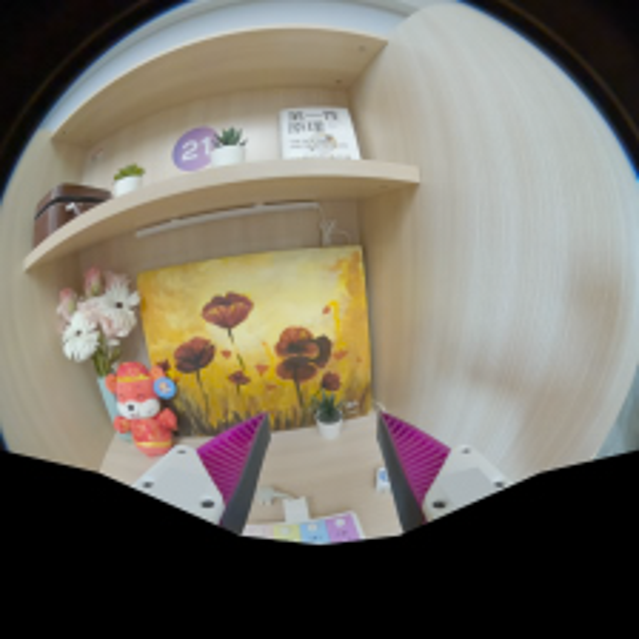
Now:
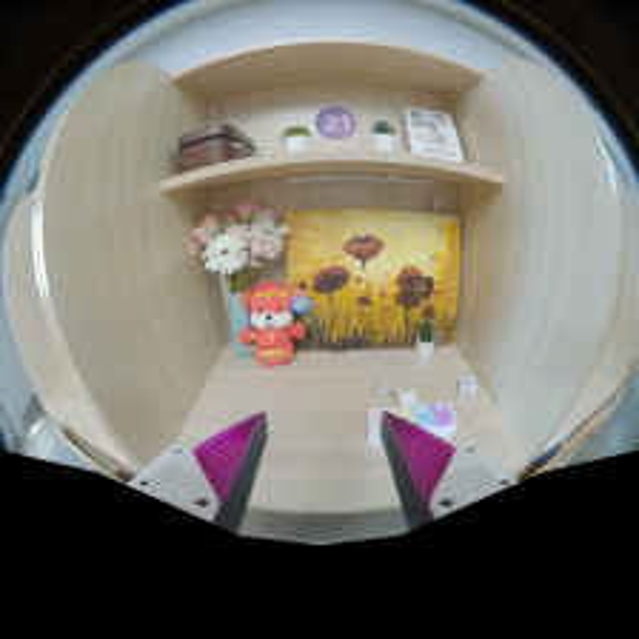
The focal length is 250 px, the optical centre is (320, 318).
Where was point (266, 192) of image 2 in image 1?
[123, 251]
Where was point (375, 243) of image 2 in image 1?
[240, 303]
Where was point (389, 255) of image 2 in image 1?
[262, 316]
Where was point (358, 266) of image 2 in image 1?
[223, 336]
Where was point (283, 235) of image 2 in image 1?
[132, 306]
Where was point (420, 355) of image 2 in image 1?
[325, 435]
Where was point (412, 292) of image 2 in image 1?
[301, 360]
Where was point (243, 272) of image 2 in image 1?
[102, 354]
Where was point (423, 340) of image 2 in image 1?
[324, 421]
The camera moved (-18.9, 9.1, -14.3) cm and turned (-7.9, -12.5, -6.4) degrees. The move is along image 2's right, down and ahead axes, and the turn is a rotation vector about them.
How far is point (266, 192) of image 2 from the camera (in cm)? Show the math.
Match in image 1: (123, 251)
Lens distortion: too large to triangulate
Depth by eye ~ 63.6 cm
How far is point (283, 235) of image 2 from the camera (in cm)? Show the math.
Match in image 1: (132, 306)
Lens distortion: too large to triangulate
Depth by eye ~ 62.1 cm
